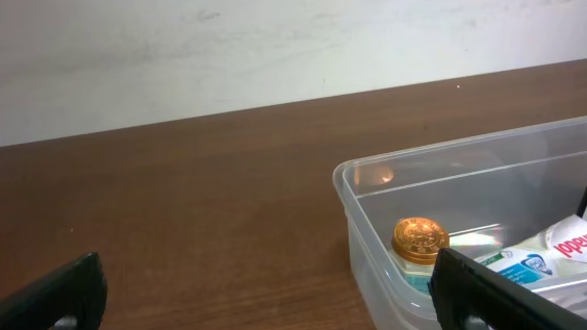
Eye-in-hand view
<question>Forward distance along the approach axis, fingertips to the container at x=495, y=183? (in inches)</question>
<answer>Approximately 6.8 in.</answer>
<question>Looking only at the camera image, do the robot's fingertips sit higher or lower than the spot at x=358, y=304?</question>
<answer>The robot's fingertips are higher in the camera image.</answer>
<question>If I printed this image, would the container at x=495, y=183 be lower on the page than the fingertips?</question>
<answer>No.</answer>
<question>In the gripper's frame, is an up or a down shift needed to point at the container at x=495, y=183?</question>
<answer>It's down.</answer>
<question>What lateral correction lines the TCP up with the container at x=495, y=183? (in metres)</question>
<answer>0.192 m right, more or less.</answer>
